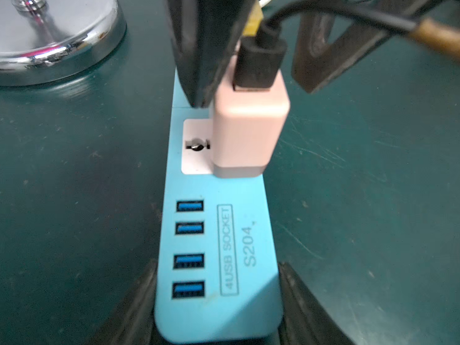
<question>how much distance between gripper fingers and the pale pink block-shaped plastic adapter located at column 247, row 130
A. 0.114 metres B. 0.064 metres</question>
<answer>B. 0.064 metres</answer>
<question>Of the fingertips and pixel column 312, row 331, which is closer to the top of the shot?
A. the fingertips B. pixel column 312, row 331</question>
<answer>A. the fingertips</answer>
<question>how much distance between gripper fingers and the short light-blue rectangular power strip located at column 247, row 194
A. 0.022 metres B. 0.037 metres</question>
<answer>B. 0.037 metres</answer>
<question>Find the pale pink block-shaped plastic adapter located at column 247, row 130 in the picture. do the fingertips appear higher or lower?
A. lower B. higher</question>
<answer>A. lower</answer>
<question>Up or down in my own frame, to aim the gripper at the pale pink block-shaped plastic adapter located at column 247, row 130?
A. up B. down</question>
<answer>A. up</answer>
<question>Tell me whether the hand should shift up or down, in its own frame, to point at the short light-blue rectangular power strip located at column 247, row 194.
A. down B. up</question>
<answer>B. up</answer>
